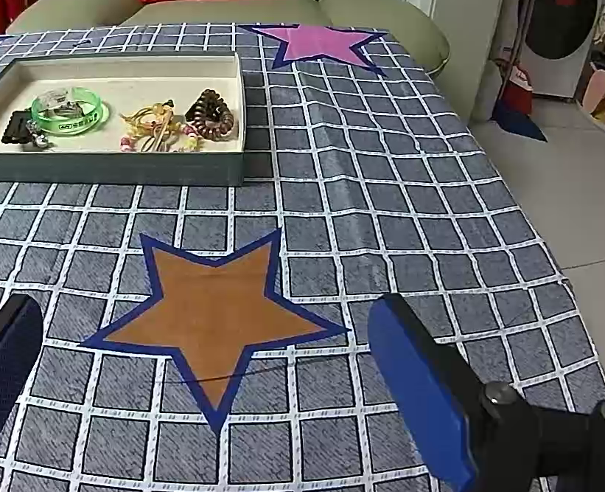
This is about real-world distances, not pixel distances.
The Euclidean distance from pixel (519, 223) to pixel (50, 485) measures 41.7 centimeters.
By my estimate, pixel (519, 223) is 39.4 centimeters from the camera.
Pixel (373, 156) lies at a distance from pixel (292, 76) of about 17.7 centimeters.
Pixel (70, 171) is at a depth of 34.8 centimeters.
